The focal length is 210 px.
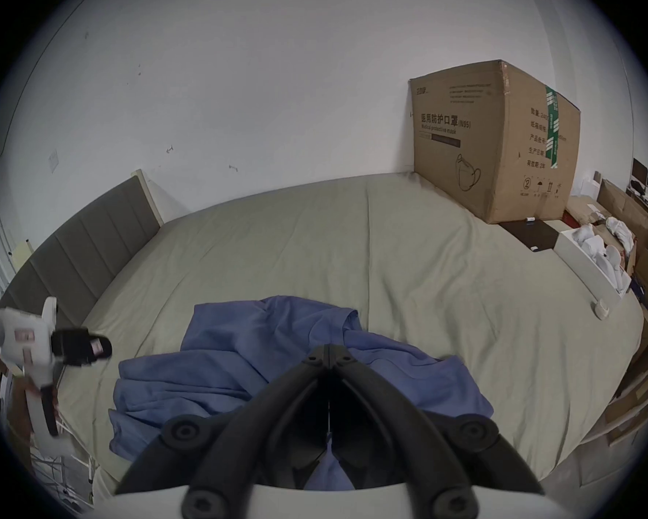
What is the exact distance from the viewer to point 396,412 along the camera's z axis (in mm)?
53

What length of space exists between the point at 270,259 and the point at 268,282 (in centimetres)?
8.5

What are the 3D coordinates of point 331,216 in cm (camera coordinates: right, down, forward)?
(2.2, -13.4, 63.5)

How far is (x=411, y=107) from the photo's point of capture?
30.77 inches

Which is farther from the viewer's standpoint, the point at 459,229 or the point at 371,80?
the point at 371,80

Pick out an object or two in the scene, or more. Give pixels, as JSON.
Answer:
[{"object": "large cardboard box", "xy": [497, 140]}]

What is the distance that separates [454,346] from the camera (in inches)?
9.95

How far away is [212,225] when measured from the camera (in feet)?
2.508

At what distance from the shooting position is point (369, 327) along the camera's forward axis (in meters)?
0.312

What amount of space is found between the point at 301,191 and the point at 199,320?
69.0 centimetres

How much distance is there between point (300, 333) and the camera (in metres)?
0.319

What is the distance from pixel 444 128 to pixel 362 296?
727 millimetres

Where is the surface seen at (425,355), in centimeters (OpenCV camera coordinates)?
(13.2, 12.5, 23.0)

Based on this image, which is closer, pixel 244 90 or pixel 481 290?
pixel 481 290

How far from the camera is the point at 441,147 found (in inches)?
26.16

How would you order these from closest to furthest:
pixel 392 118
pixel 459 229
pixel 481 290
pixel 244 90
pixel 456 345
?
pixel 456 345 < pixel 481 290 < pixel 459 229 < pixel 244 90 < pixel 392 118

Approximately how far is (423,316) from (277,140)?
0.942m

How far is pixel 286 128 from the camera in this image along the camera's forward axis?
0.833 m
